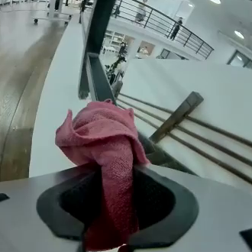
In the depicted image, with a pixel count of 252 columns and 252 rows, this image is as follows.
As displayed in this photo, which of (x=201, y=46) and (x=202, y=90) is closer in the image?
(x=202, y=90)

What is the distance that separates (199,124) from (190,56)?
5844 millimetres

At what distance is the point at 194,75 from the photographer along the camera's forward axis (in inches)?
58.77

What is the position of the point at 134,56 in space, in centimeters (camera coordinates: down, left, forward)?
(-319.5, -44.2, 472.0)

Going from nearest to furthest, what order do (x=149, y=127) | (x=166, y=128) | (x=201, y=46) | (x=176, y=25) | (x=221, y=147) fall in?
(x=221, y=147)
(x=166, y=128)
(x=149, y=127)
(x=176, y=25)
(x=201, y=46)

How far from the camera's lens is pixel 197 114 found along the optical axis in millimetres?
1515

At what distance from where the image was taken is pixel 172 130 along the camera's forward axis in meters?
1.902

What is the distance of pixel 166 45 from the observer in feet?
14.332

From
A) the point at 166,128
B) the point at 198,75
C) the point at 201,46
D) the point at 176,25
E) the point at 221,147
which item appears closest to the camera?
the point at 221,147

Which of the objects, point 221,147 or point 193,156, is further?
point 193,156

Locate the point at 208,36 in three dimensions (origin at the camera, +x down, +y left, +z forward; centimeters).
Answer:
(-478.6, -476.7, 456.5)

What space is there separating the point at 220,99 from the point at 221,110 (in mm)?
136

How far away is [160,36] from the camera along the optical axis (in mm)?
3898

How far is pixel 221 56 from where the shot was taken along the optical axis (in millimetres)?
5092

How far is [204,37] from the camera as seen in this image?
4.655m

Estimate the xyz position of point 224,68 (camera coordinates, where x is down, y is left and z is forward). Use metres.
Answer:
(-0.670, -1.262, 1.110)

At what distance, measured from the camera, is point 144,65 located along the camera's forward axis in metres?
2.495

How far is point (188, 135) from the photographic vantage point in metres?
1.645

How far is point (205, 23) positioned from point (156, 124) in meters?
6.332

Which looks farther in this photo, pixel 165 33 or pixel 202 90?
pixel 165 33

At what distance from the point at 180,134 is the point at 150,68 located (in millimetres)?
1540

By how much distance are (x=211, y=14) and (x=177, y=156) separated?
22.621 ft

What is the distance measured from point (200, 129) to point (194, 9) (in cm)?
581.9
